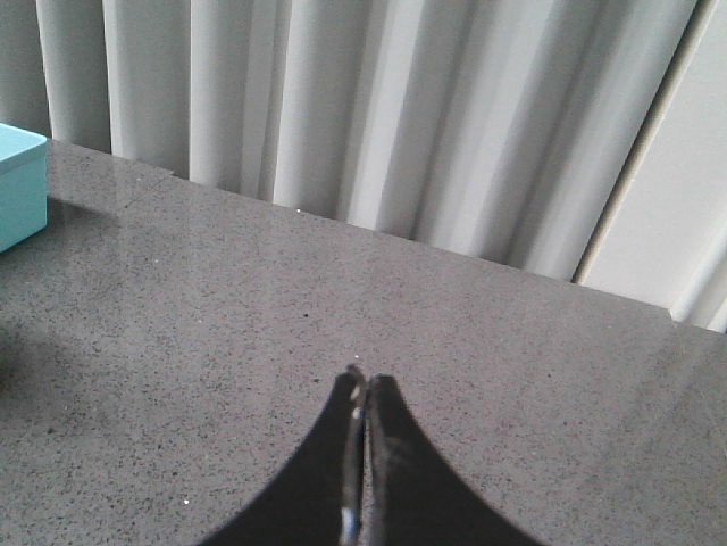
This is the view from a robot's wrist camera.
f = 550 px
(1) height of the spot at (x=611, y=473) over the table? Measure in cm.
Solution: 0.0cm
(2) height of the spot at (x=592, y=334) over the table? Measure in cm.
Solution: 0.0cm
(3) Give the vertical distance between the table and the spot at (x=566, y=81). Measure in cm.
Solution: 22.9cm
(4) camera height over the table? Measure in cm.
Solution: 36.1cm
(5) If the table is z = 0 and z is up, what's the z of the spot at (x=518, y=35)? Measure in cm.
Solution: 26.7cm
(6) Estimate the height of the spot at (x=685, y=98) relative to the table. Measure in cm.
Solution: 24.6cm
